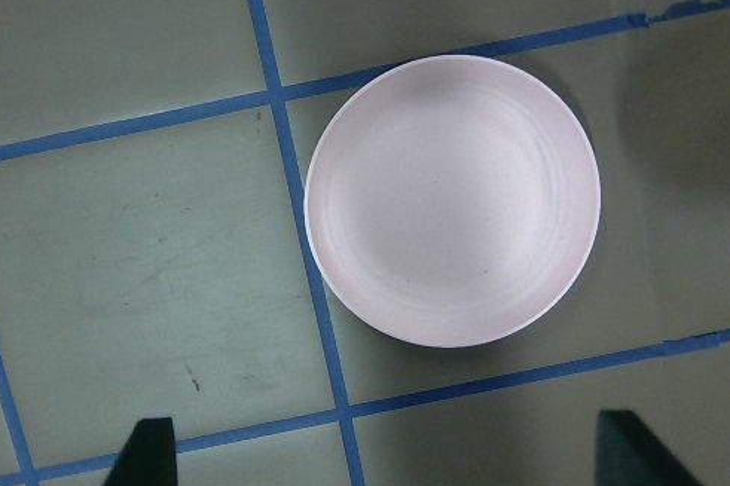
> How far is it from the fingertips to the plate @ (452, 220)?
338 mm
